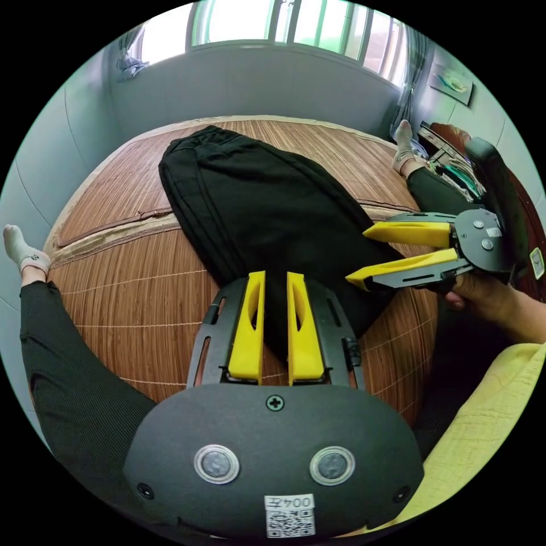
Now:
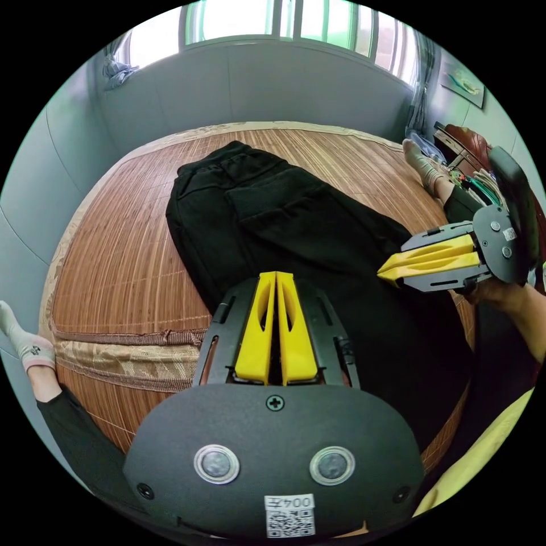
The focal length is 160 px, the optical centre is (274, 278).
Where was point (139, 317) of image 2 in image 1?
[127, 212]
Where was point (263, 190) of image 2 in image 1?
[218, 148]
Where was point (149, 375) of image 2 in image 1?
[120, 237]
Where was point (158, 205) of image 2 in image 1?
[155, 164]
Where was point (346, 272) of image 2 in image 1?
[250, 176]
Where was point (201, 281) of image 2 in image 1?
[168, 186]
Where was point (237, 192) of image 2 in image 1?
[202, 150]
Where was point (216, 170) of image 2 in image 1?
[195, 141]
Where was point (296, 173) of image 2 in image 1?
[242, 139]
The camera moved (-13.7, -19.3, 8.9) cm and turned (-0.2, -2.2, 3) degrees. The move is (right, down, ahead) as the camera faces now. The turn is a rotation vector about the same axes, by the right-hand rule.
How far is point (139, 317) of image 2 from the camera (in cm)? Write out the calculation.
Same point in image 1: (127, 212)
Lens distortion: too large to triangulate
Depth ≈ 18.0 cm
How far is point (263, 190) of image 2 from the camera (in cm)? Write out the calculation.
Same point in image 1: (218, 148)
Lens distortion: too large to triangulate
Depth ≈ 24.9 cm
